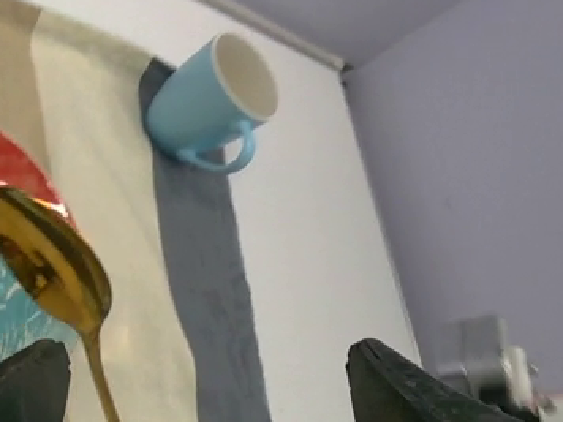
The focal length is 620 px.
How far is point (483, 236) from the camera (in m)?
0.793
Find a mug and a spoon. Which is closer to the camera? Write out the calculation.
Mug: pixel (212, 98), depth ≈ 49.5 cm
Spoon: pixel (51, 266), depth ≈ 22.3 cm
Comparison: 22.3 < 49.5
Answer: spoon
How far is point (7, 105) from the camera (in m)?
0.438
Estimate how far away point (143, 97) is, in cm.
54.9
